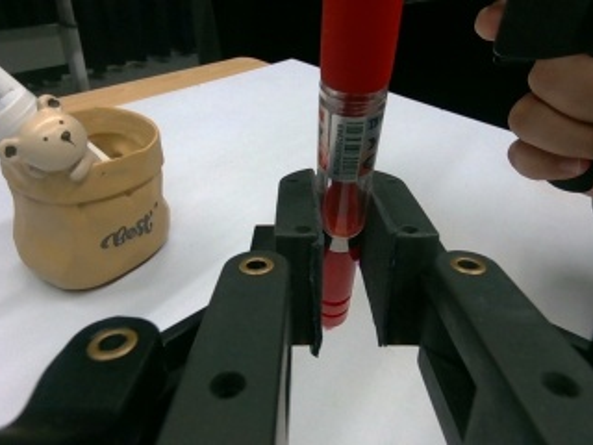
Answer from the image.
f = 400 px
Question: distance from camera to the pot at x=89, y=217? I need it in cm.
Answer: approximately 20.6 cm

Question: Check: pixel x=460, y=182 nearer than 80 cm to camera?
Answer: yep

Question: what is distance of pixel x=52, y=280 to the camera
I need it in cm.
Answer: approximately 22.2 cm

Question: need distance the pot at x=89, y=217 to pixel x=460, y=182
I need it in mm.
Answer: approximately 311 mm

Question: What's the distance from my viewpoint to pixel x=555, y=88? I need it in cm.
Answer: approximately 16.1 cm

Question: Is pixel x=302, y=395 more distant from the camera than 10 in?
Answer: nope

